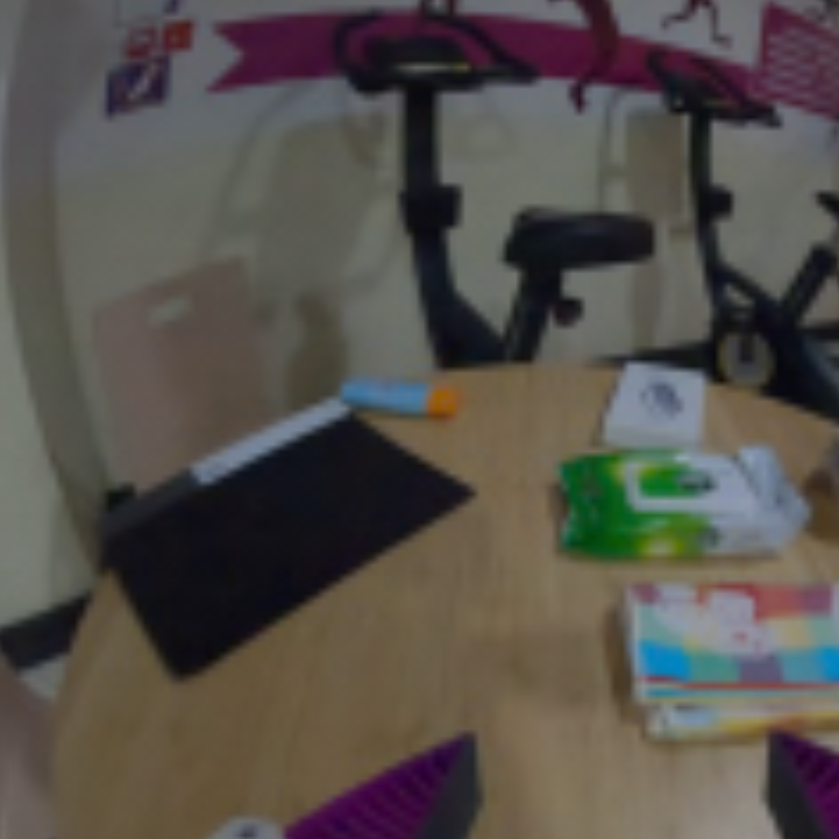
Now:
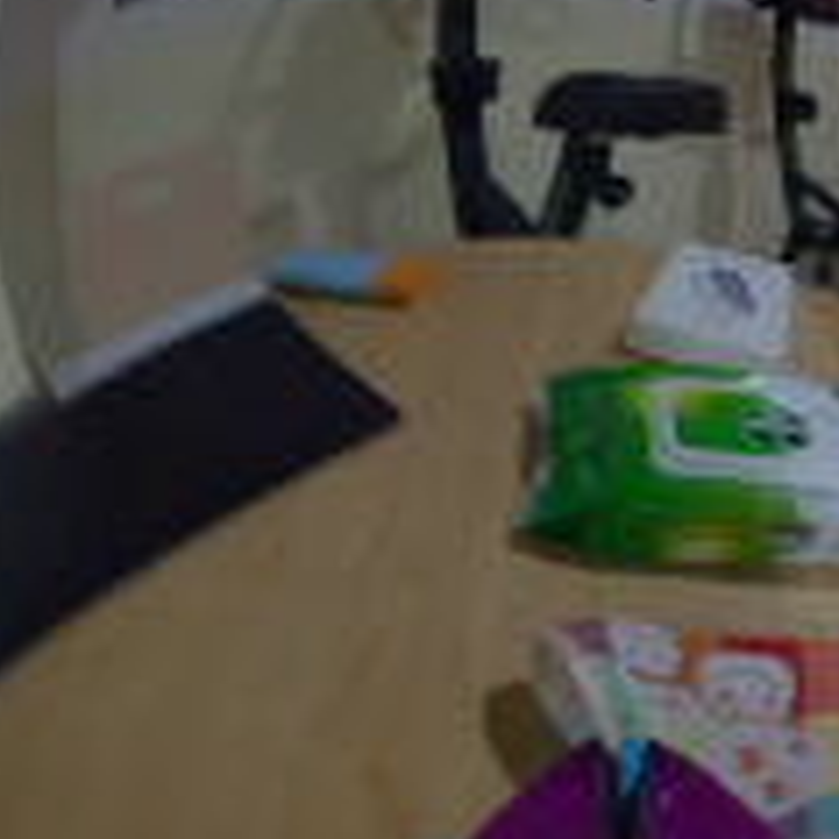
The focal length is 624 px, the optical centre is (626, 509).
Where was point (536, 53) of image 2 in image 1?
[485, 173]
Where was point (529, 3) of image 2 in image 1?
[475, 124]
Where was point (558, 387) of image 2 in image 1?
[567, 468]
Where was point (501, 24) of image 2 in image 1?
[455, 151]
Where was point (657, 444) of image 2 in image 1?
[630, 495]
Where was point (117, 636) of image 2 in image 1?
[324, 620]
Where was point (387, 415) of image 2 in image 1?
[466, 491]
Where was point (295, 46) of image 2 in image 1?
[273, 167]
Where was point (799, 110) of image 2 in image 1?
[717, 204]
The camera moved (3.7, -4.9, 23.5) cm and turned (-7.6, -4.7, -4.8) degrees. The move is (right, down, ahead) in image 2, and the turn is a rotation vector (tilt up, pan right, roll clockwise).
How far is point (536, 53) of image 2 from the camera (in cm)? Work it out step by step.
Match in image 1: (485, 173)
Lens distortion: too large to triangulate
Estimated depth ≈ 147.7 cm
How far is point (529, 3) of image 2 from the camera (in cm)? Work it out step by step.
Match in image 1: (475, 124)
Lens distortion: too large to triangulate
Estimated depth ≈ 134.3 cm
